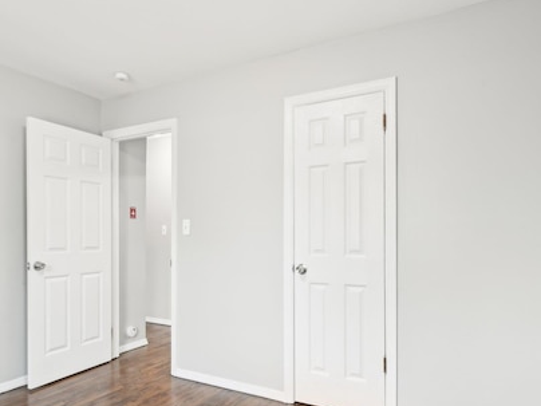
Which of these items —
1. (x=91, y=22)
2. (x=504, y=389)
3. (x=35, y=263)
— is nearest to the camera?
(x=504, y=389)

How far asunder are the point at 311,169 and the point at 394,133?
0.58 m

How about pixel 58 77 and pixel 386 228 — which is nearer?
pixel 386 228

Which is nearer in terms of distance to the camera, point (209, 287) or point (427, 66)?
point (427, 66)

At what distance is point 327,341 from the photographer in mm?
2607

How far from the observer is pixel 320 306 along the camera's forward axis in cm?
265

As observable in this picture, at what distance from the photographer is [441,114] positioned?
2.38 m

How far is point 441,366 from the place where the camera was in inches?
88.4

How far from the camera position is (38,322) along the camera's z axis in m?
3.01

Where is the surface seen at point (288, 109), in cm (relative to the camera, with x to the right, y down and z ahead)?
(13, -65, 286)

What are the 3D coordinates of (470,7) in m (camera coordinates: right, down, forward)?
(1.12, -1.09, 2.35)

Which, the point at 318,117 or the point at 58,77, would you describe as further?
the point at 58,77

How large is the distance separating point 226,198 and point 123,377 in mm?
1699

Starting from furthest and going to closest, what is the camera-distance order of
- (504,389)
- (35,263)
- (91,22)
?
(35,263) > (91,22) > (504,389)

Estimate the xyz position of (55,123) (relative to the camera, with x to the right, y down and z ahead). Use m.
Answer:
(-1.79, -0.65, 3.39)

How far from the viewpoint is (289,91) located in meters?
2.89

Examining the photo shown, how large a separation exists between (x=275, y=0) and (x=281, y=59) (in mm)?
639

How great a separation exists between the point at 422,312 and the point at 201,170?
193 centimetres

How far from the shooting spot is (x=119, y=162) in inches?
154

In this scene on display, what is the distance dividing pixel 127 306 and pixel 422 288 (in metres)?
2.88

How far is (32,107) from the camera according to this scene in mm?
3308

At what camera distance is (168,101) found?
347 centimetres

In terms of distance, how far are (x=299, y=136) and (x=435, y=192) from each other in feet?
3.21
